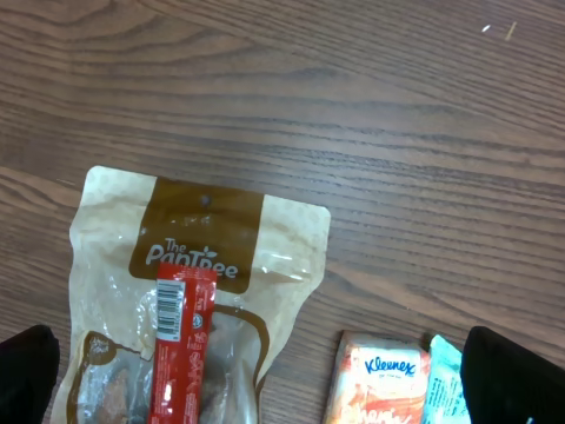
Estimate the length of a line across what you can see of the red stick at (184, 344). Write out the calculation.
Physical size ~ 2.7 cm
Edges: (155, 343), (204, 346)
Size in pixels = sqrt((204 - 155)**2 + (346 - 343)**2) = 49 px
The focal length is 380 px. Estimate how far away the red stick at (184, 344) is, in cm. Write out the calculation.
Depth = focal length * physical size / size in pixels = 380 * 2.7 / 49 = 20.9 cm
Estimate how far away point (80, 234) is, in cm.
22.7
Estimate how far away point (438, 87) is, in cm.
24.7
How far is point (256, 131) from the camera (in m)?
0.245
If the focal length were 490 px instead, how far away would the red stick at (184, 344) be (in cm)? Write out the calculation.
Depth = focal length * physical size / size in pixels = 490 * 2.7 / 49 = 27.0 cm
